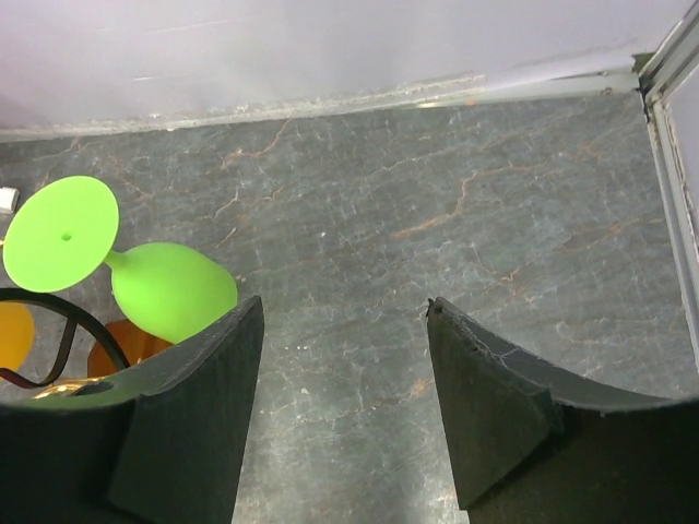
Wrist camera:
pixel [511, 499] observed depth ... 3.1 in.
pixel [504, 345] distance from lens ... 4.0 in.
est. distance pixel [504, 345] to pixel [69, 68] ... 22.0 in.
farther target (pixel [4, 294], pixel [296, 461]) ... Pixel [296, 461].
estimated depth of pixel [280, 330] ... 18.8 in.
